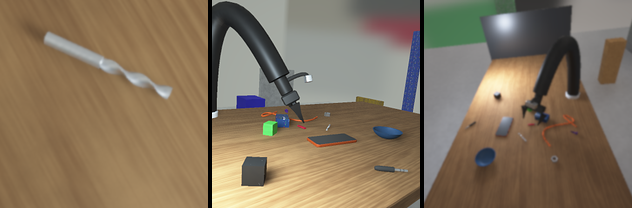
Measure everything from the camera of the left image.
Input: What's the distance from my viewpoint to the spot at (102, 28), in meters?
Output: The spot at (102, 28) is at a depth of 0.185 m.
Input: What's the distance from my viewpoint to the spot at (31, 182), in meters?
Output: The spot at (31, 182) is at a depth of 0.150 m.
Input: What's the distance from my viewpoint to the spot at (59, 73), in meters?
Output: The spot at (59, 73) is at a depth of 0.172 m.
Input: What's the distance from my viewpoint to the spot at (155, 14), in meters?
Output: The spot at (155, 14) is at a depth of 0.193 m.
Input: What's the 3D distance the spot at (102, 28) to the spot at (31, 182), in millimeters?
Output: Going straight from the spot at (102, 28) to the spot at (31, 182) covers 91 mm.
